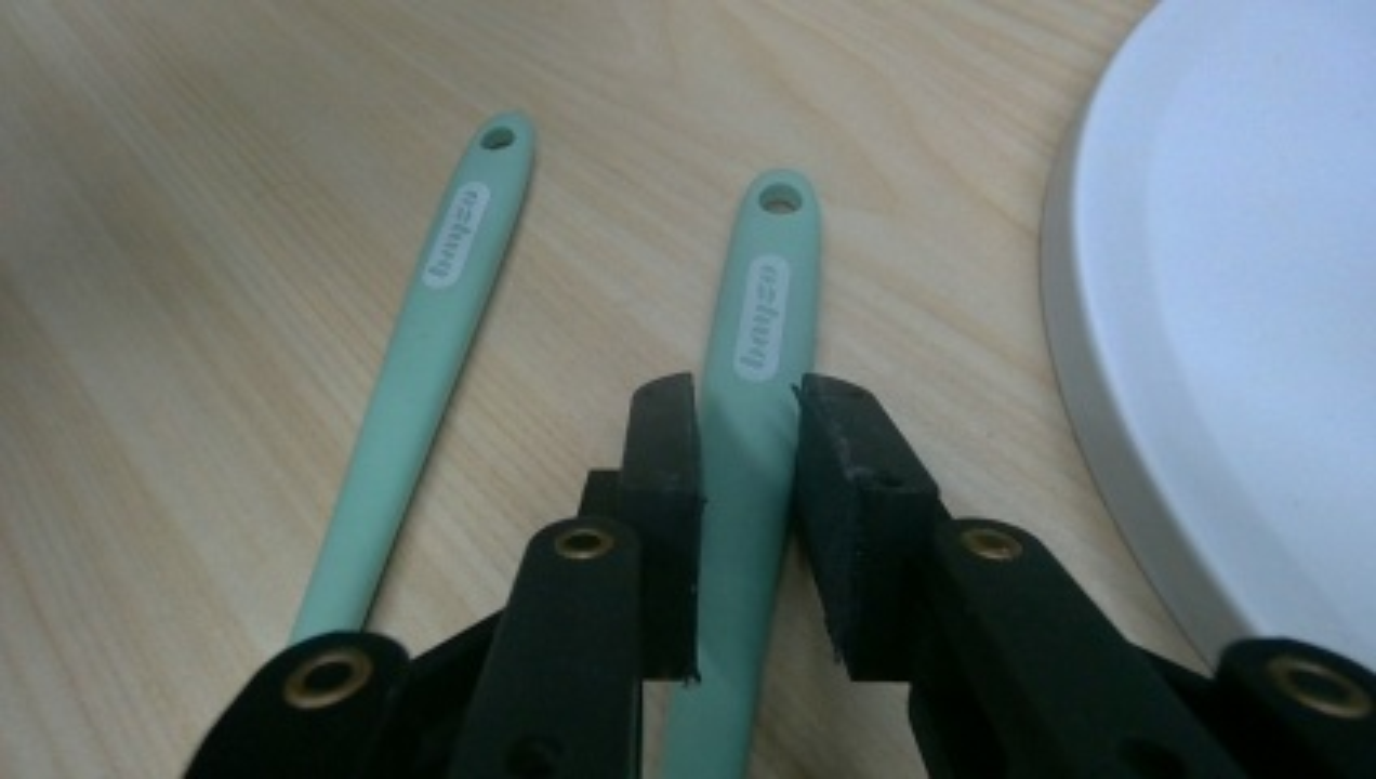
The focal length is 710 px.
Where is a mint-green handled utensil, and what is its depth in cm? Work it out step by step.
Pixel: (485, 196)
Edge pixels: (384, 369), (451, 394)
Size in pixels = sqrt((451 - 384)^2 + (394 - 369)^2) = 72 px
Physical size: about 1.3 cm
Distance = focal length * physical size / size in pixels = 710 * 1.3 / 72 = 12.8 cm
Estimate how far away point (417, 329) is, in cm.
12.2
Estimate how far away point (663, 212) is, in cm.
13.8
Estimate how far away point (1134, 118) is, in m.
0.126
